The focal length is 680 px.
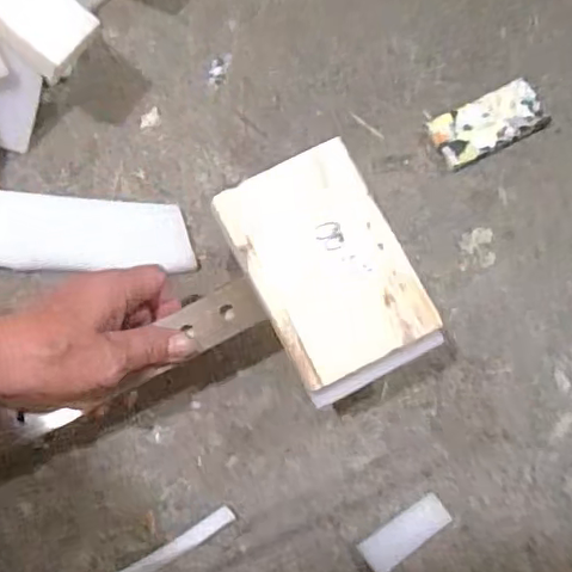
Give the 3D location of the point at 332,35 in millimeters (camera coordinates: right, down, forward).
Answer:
(38, -210, 576)

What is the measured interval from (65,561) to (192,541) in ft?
0.28

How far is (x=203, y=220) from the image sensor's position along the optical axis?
0.52 meters

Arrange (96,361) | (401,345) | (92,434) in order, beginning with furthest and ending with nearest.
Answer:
(92,434) > (401,345) > (96,361)

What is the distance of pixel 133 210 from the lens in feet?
1.66

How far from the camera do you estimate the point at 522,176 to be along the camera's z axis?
55.4 cm

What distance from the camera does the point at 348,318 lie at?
0.42m

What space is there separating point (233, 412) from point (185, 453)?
4.3 centimetres

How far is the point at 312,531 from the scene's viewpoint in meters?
0.46

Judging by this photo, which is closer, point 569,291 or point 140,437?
point 140,437

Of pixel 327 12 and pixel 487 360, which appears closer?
pixel 487 360

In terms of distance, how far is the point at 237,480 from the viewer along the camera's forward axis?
1.517 ft

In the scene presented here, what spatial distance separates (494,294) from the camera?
0.52 meters

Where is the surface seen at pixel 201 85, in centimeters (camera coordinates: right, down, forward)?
(-7.1, -16.5, 55.6)

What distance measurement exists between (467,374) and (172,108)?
30.8 cm

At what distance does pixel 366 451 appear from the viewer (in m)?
0.48

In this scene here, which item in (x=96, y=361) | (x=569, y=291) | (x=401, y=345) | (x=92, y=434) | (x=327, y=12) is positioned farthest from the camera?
(x=327, y=12)

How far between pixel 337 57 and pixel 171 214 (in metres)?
0.20

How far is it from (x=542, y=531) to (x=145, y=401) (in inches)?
11.12

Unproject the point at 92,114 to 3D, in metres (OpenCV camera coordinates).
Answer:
(-0.157, -0.139, 0.536)

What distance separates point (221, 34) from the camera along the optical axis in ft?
1.88

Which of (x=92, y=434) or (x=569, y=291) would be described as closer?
(x=92, y=434)

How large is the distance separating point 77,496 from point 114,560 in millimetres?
50
